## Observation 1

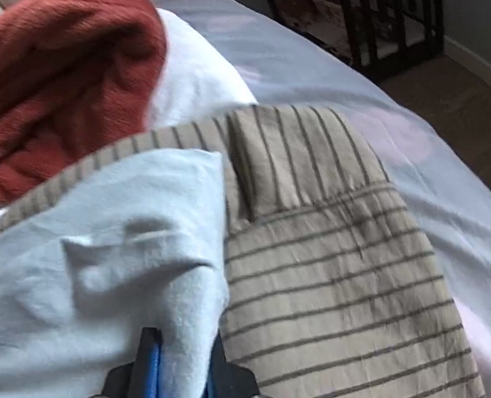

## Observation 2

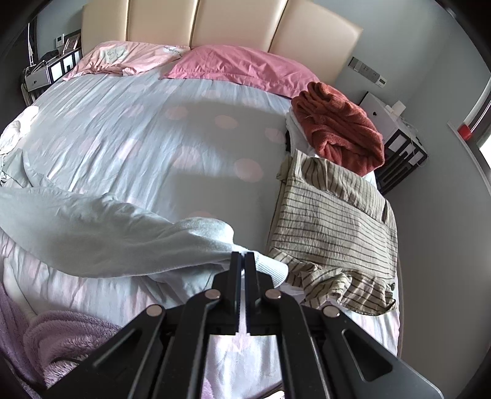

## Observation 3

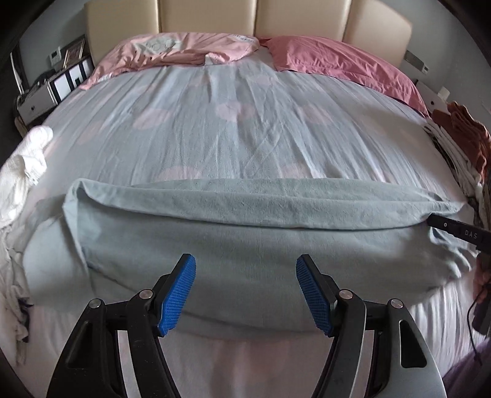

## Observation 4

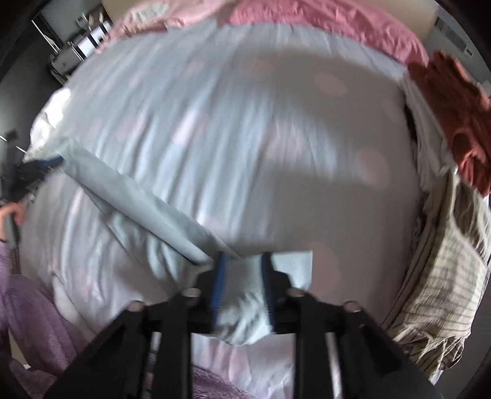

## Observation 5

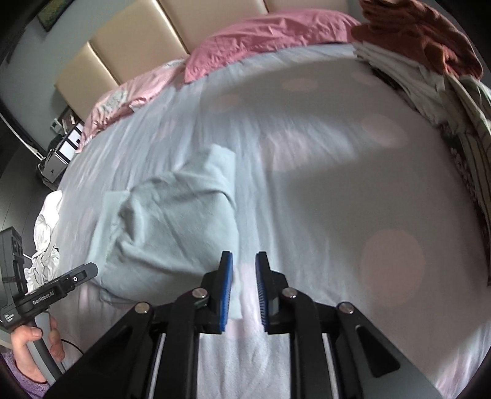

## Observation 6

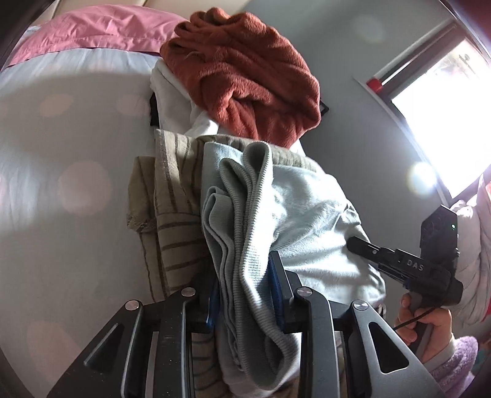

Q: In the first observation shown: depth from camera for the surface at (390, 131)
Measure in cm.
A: 26.0
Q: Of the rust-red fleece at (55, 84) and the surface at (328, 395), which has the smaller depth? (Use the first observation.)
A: surface at (328, 395)
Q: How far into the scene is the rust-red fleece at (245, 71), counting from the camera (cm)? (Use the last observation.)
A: 19.1
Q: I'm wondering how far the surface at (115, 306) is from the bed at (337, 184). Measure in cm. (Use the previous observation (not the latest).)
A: 30.1
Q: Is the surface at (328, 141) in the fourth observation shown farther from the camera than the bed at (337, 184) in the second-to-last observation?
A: yes
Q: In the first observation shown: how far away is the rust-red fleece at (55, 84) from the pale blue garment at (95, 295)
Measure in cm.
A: 17.5
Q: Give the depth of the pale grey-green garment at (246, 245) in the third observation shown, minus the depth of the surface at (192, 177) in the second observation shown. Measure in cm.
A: -24.3
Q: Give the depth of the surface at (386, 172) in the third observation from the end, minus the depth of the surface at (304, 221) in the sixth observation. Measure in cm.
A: 8.3
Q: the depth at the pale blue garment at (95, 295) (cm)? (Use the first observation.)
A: 12.5
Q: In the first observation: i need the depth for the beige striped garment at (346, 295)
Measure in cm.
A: 14.0
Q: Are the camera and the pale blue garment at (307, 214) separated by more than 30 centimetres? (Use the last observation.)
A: no
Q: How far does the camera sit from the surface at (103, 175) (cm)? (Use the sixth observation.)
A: 16.0
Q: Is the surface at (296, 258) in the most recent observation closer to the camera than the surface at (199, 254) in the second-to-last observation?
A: yes
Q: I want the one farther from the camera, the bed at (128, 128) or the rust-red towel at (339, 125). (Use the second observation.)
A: bed
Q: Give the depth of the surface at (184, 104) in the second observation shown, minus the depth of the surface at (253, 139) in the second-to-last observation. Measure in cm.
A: 30.2
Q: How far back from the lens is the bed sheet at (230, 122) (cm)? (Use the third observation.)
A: 24.9
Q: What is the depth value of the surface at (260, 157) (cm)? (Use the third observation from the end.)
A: 25.5
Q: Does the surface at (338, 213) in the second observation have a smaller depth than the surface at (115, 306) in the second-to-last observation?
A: no
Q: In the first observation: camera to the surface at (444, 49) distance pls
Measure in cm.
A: 88.7
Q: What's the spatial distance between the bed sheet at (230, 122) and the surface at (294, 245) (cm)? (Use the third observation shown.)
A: 18.8
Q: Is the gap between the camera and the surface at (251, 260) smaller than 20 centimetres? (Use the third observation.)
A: yes
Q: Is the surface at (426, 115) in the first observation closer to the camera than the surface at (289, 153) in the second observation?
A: no
